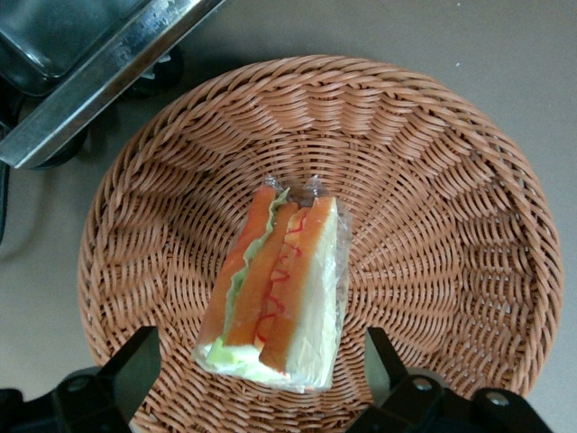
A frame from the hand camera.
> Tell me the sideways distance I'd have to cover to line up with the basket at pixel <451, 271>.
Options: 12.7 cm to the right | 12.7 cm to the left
12.7 cm to the right
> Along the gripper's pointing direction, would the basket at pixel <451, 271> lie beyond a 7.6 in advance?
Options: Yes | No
No
